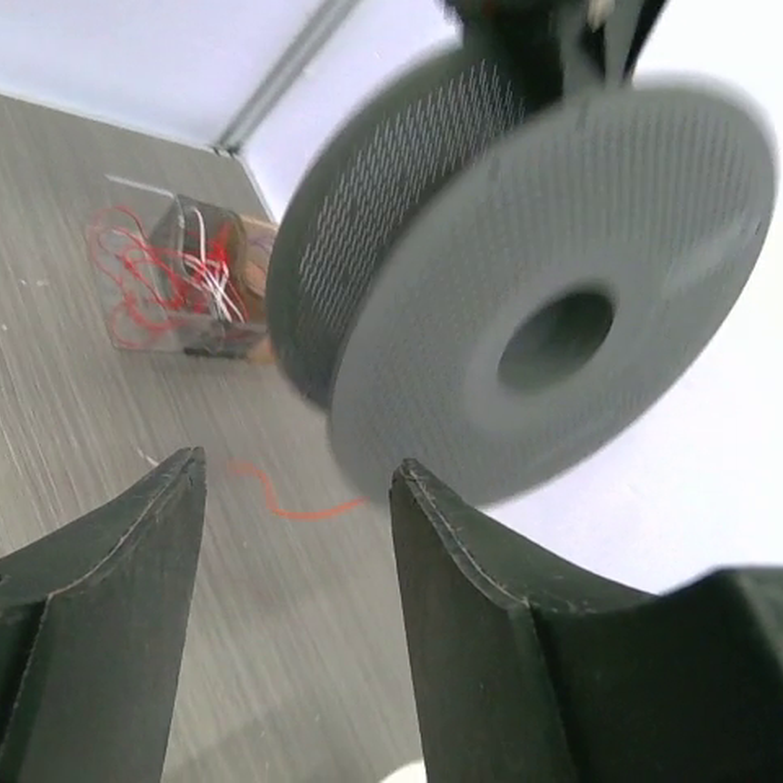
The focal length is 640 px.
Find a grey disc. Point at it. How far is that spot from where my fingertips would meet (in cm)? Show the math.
Where the fingertips would meet: pixel (295, 468), depth ≈ 14.9 cm
Grey disc: pixel (568, 276), depth ≈ 22.4 cm
Ahead = object depth - fingertip depth = 22.4 - 14.9 = 7.5 cm
Right of the fingertips ≈ 9.5 cm
Down from the fingertips ≈ -5.8 cm
Straight-line distance = √(ahead² + right² + down²) = √(7.5² + 9.5² + (-5.8)²) = 13.4 cm
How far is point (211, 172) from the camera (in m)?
0.85
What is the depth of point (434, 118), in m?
0.23
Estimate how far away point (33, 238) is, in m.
0.59
